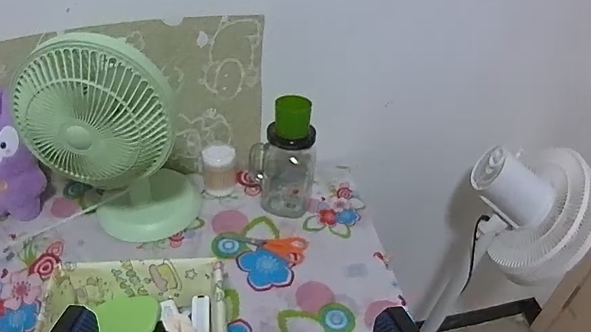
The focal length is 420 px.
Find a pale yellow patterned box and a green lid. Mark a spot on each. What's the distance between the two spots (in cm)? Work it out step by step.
Pale yellow patterned box: pixel (167, 280), depth ≈ 47.6 cm
Green lid: pixel (292, 108), depth ≈ 56.1 cm
Difference in the image plane ≈ 26.9 cm
Depth difference = 56.1 − 47.6 = 8.5 cm
Total distance = √(difference in the image plane² + depth difference²) = √(26.9² + 8.5²) = 28.2 cm
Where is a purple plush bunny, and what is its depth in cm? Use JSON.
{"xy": [12, 179], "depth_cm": 62.4}
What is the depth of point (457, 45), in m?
0.644
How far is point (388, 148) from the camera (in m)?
0.775
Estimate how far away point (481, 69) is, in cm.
67.3
